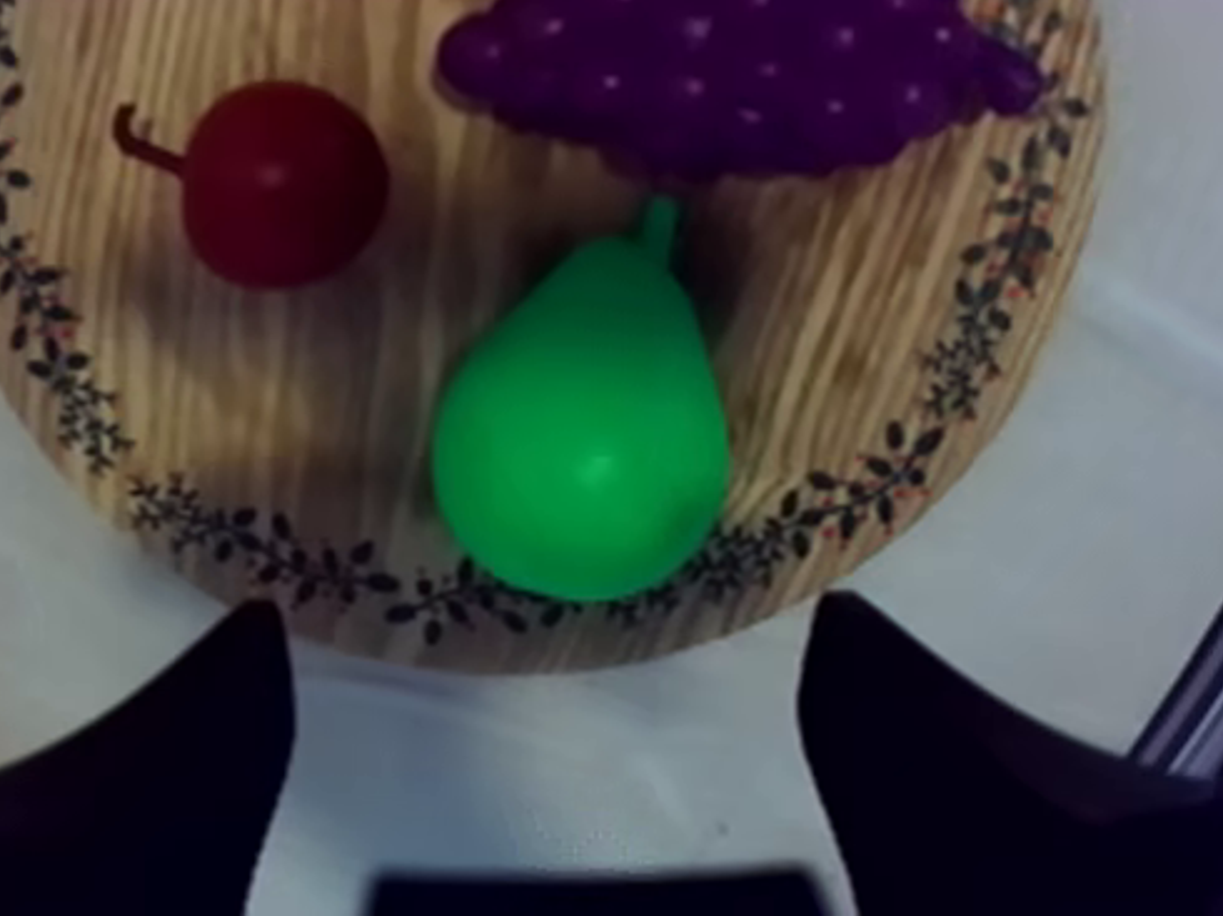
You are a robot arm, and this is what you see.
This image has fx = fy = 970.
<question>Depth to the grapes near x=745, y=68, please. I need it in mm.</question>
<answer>The grapes near x=745, y=68 sits about 191 mm away.</answer>
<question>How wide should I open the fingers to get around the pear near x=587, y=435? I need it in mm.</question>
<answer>Around 68 mm, I'd say.</answer>
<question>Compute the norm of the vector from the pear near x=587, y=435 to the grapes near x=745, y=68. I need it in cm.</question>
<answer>Close to 8.7 cm.</answer>
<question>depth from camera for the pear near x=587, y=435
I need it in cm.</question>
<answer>Approximately 20.6 cm.</answer>
